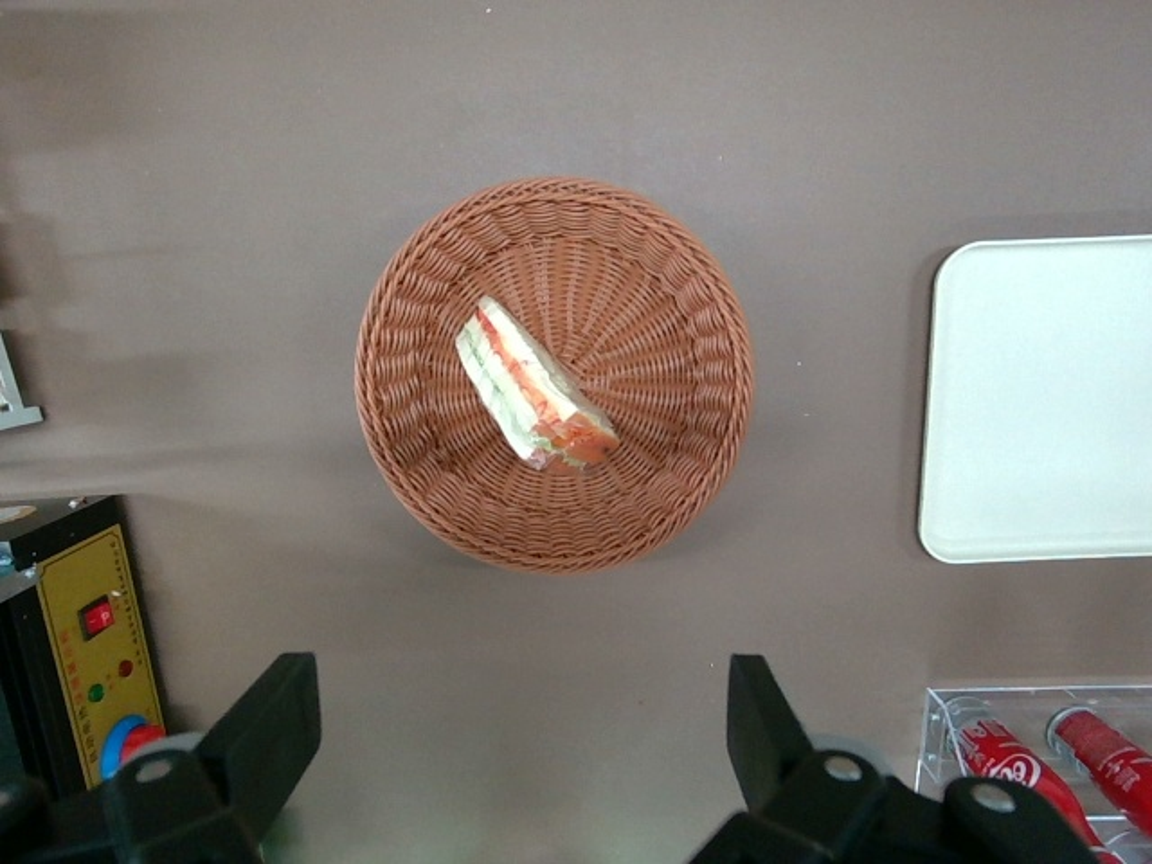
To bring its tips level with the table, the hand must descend 41 cm.
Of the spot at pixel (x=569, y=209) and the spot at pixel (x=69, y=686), the spot at pixel (x=69, y=686) is higher.
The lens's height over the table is 56 cm.
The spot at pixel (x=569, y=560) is 6 cm above the table.
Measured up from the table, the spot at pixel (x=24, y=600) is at 12 cm.
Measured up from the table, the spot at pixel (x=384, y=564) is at 0 cm.
